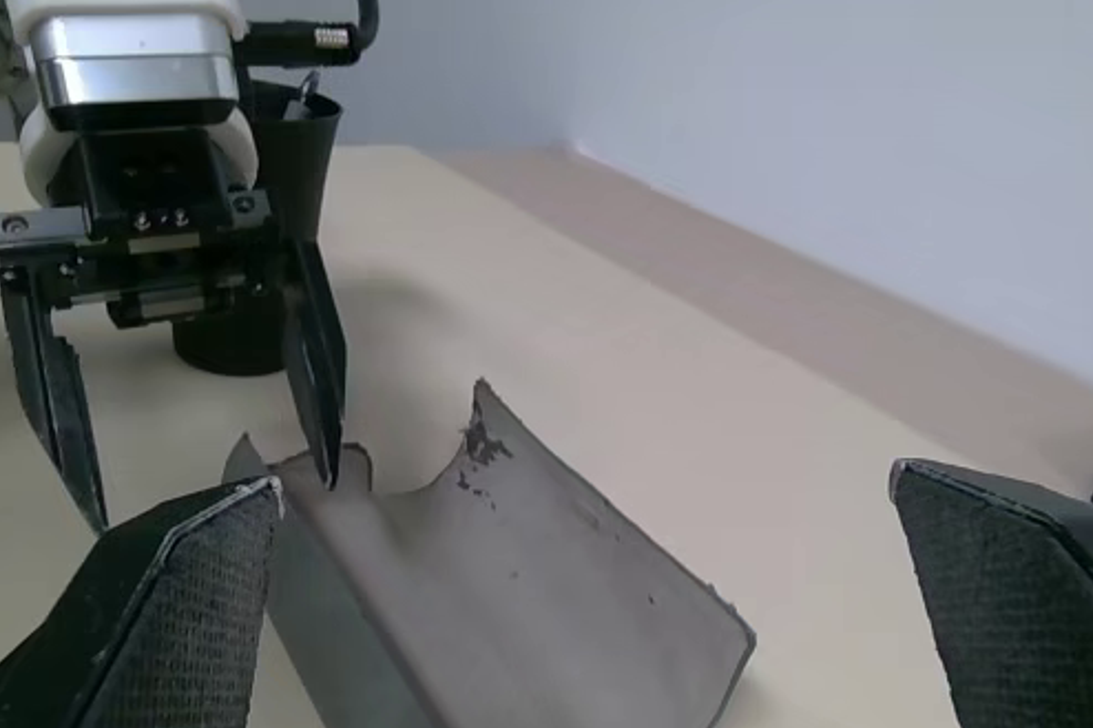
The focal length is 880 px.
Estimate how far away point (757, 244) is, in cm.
73.9
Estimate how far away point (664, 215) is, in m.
0.773
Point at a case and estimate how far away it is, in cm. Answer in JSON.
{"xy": [509, 614], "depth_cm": 29.2}
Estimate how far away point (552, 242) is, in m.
0.661
